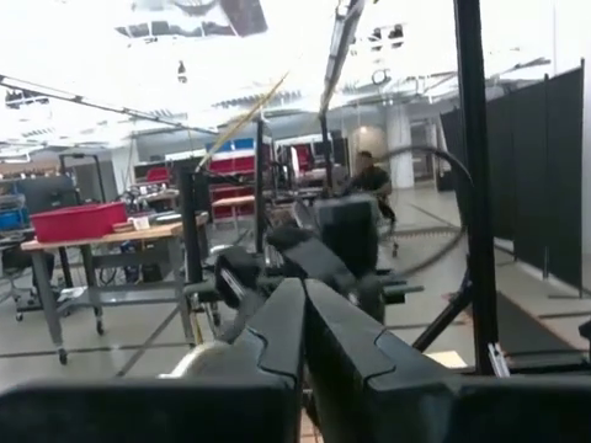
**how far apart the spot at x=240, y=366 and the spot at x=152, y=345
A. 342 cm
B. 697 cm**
A

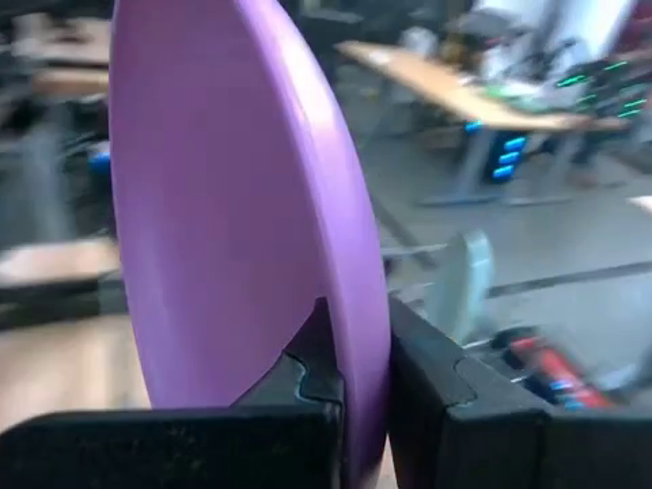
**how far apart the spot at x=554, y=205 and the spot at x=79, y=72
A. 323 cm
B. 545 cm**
A

